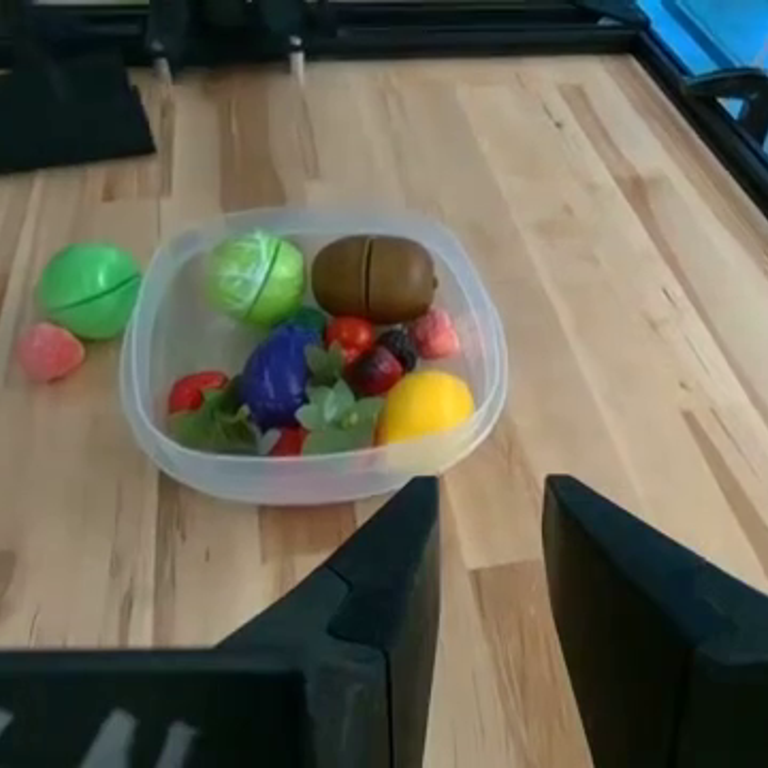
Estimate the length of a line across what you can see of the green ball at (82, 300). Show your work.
Physical size ~ 4.8 cm
Edges: (70, 332), (106, 243)
Size in pixels = sqrt((106 - 70)**2 + (332 - 243)**2) = 96 px
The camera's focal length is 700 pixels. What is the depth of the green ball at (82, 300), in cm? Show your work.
Distance from the camera = focal length * physical size / size in pixels = 700 * 4.8 / 96 = 35.0 cm
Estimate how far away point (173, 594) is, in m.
0.29
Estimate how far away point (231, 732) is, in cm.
3.7
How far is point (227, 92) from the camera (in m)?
0.54
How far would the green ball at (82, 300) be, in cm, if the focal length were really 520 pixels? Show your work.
Distance from the camera = focal length * physical size / size in pixels = 520 * 4.8 / 96 = 26.0 cm
